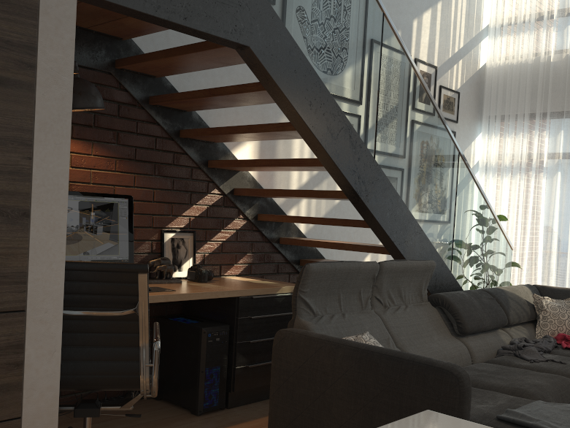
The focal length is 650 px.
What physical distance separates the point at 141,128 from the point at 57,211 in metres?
1.92

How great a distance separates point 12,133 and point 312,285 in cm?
169

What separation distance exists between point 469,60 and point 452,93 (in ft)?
1.80

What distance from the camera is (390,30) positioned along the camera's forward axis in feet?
13.2

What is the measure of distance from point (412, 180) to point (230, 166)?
1.21 meters

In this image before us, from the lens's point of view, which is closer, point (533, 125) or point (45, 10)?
point (45, 10)

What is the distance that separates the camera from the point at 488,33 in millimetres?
7314

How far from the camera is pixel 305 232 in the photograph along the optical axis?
17.3 feet

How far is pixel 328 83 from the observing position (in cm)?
361

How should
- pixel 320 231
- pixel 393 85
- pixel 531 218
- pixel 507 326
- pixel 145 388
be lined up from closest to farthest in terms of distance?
1. pixel 145 388
2. pixel 393 85
3. pixel 507 326
4. pixel 320 231
5. pixel 531 218

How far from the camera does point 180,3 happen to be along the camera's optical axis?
2807 millimetres

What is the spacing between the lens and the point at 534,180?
6801 mm

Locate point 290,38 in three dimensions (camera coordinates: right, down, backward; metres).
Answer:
(0.03, -0.89, -3.31)

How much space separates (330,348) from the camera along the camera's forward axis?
2.98 metres

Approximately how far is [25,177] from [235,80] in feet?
8.72

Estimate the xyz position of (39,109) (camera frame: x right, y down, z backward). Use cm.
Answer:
(-82, -35, -221)

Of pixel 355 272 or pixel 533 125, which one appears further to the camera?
pixel 533 125

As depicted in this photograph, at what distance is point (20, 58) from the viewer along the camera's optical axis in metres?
2.16

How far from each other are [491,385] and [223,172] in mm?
2310

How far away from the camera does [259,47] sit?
3154mm

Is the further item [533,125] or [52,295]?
[533,125]

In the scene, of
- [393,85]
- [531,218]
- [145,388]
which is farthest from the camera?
[531,218]

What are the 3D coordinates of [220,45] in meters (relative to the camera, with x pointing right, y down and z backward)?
(-0.32, -0.84, -3.29)
